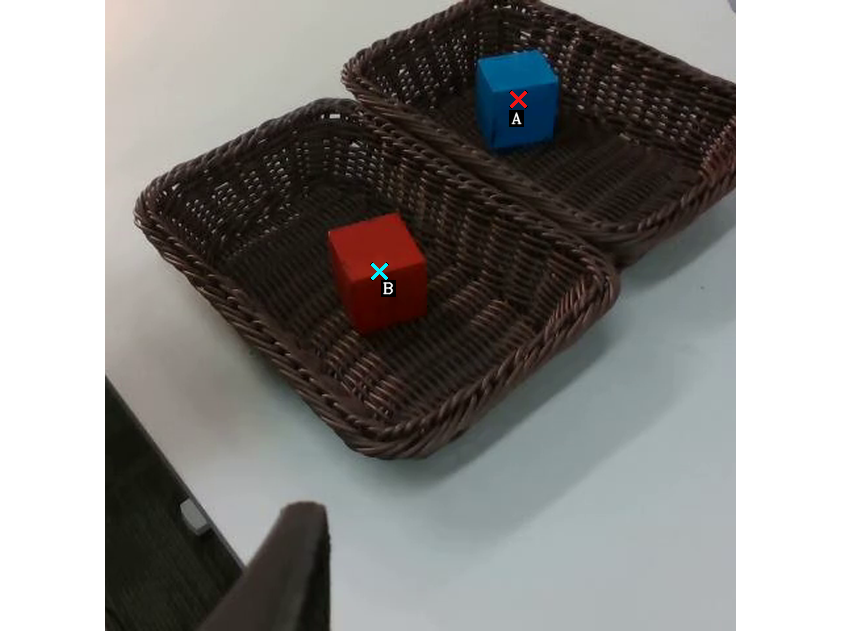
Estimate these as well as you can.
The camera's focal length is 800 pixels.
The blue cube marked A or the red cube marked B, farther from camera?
blue cube

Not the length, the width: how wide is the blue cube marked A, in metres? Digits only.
0.063

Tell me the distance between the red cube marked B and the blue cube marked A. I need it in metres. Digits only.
0.205

